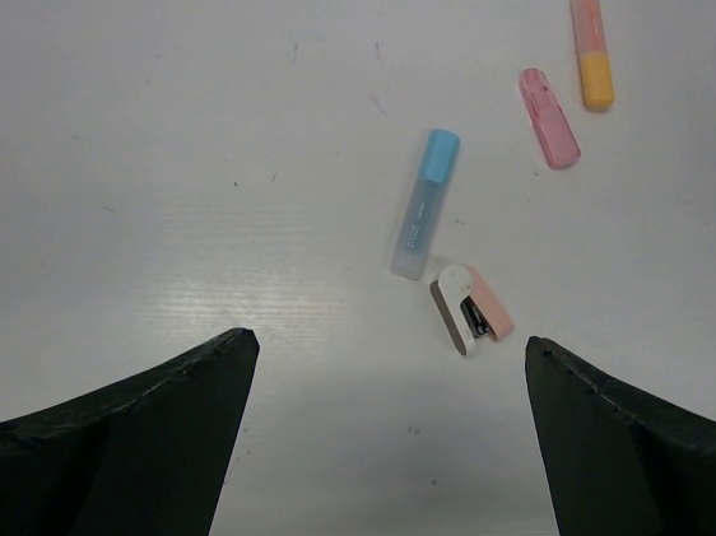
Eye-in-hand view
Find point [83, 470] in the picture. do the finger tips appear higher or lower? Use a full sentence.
The finger tips are higher in the picture.
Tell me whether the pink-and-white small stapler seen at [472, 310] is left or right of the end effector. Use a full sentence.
For alignment with the pink-and-white small stapler seen at [472, 310], the direction of travel is right.
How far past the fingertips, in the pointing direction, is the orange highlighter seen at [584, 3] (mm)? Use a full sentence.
Looking down the gripper's axis, the fingertips are behind the orange highlighter seen at [584, 3] by 371 mm.
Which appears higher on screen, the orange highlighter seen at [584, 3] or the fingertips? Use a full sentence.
In the 2D image, the orange highlighter seen at [584, 3] appears higher than the fingertips.
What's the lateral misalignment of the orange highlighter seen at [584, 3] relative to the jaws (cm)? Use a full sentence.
Relative to the jaws, the side-to-side position of the orange highlighter seen at [584, 3] is 15.2 cm to the right.
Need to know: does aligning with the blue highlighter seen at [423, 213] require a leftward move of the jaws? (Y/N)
N
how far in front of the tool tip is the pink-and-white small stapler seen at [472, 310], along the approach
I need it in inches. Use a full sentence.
The along-axis distance from the fingertips to the pink-and-white small stapler seen at [472, 310] works out to 5.2 in.
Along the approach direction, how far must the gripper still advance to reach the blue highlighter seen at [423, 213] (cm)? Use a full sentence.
Along the gripper's pointing direction, the blue highlighter seen at [423, 213] lies ahead of the fingertips by 19.7 cm.
